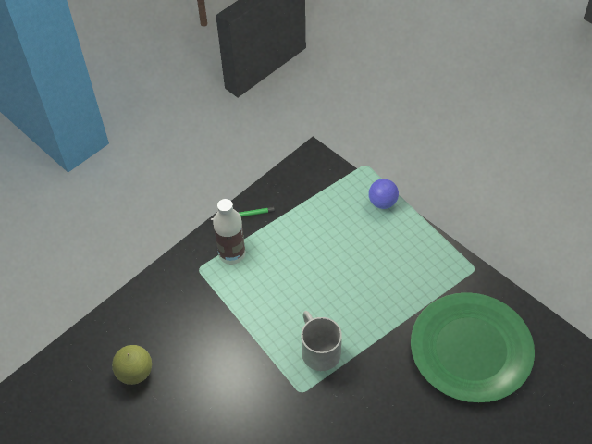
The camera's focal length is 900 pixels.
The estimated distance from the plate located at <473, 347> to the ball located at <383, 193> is 39 centimeters.
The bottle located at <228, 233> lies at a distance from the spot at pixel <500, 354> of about 60 centimeters.
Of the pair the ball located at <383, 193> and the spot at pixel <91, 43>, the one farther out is the spot at pixel <91, 43>.
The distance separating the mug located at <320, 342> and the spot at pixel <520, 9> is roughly 223 centimeters.
